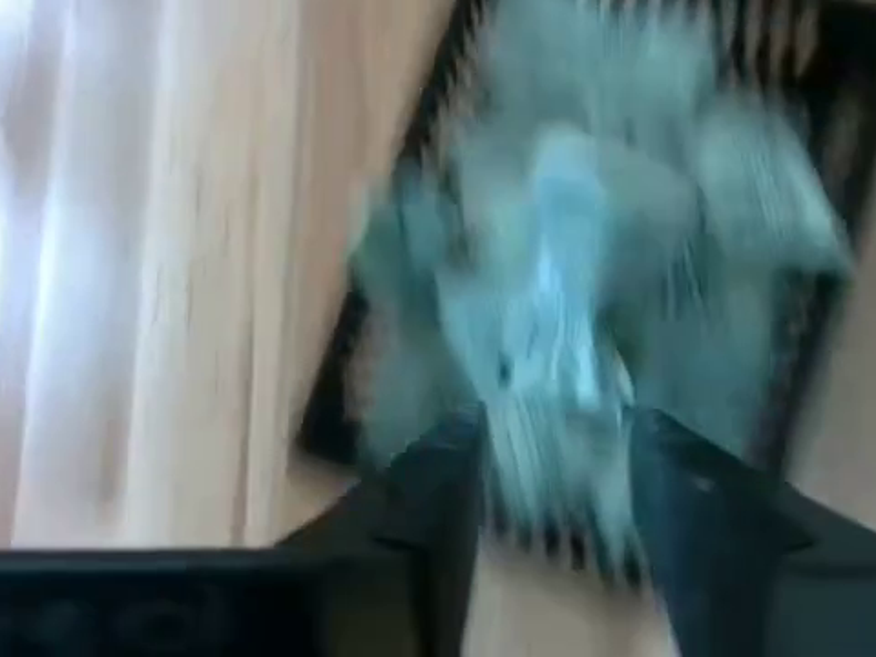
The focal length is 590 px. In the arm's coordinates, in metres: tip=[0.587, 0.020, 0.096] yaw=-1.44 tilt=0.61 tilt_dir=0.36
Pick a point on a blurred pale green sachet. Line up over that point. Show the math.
Blurred pale green sachet: pixel (553, 356)
Spot straight below the gripper: (575, 445)
Offset right in the picture ~ -0.003 m
Offset up in the picture ~ 0.020 m
Picture right, in the arm's axes = (cos(yaw), sin(yaw)) = (cos(-1.44), sin(-1.44)) = (0.130, -0.991)
Picture up, in the arm's axes = (-sin(yaw), cos(yaw)) = (0.991, 0.130)
Move = offset right * picture right + offset up * picture up = -0.003 * (0.130, -0.991) + 0.020 * (0.991, 0.130) = (0.019, 0.006) m
New position = tip + move = (0.587, 0.020) + (0.019, 0.006) = (0.606, 0.026) m
Distance to move = sqrt(0.019**2 + 0.006**2) = 0.01992 m
Lined up to begin with (within 0.02 m)? 0.01992 < 0.02, so yes
